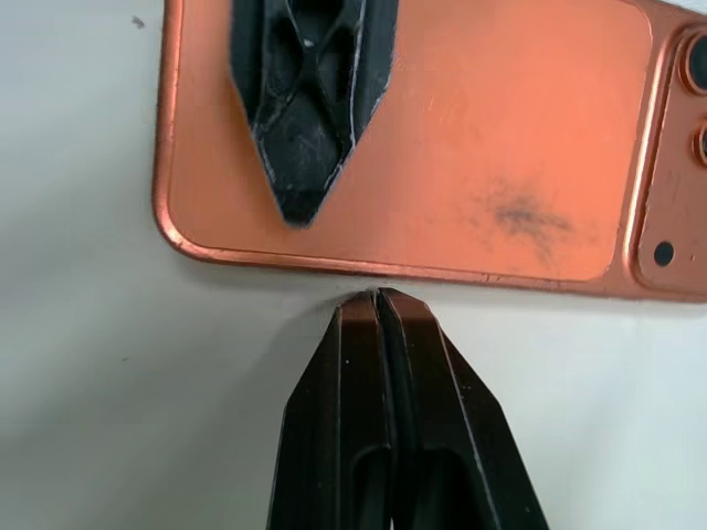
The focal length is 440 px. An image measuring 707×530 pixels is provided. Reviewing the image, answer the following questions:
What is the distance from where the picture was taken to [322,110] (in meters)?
0.077

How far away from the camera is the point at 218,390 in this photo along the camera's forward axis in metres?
0.092

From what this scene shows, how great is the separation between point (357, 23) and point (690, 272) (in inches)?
4.52

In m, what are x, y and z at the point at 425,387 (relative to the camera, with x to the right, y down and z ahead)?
(0.011, 0.018, 0.063)

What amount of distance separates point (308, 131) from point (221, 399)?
58 millimetres

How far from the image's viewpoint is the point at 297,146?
0.078 metres

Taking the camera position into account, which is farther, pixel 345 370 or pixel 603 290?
pixel 603 290

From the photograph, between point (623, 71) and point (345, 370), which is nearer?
point (345, 370)

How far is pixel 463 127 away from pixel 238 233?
0.183ft

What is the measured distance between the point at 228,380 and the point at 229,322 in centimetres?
1.2

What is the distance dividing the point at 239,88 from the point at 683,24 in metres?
0.116

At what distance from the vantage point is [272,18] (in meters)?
0.073

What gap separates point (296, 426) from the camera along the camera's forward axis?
2.40 inches

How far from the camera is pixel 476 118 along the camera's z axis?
10.0cm

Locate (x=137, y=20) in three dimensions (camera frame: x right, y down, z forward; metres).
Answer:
(-0.041, -0.047, 0.083)

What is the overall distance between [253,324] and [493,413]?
0.052 m

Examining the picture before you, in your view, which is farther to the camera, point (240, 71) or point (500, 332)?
point (500, 332)

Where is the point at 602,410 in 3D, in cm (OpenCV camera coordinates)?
(7.1, 4.1, 12.0)

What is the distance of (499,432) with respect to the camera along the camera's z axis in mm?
59

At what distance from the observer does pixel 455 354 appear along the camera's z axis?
70mm

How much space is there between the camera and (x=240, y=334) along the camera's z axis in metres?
0.093
